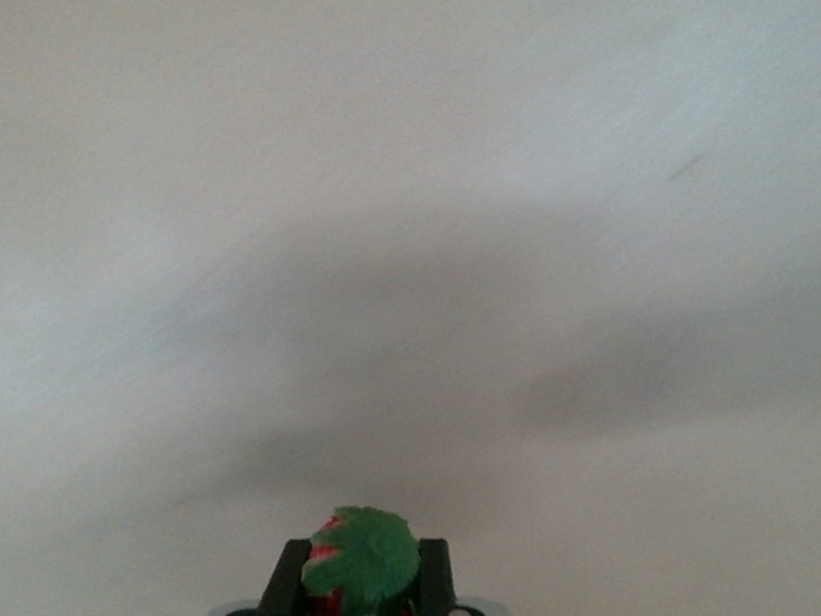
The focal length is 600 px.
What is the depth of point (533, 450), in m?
0.241
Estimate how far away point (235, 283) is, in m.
0.244
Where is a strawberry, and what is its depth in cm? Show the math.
Pixel: (362, 576)
Endpoints: (302, 572), (415, 579)
Size in the image = sqrt((415 - 302)^2 + (579 - 572)^2) = 113 px
Physical size ≈ 2.7 cm
Depth = focal length * physical size / size in the image = 600 * 2.7 / 113 = 14.3 cm
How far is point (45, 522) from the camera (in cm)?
28.9
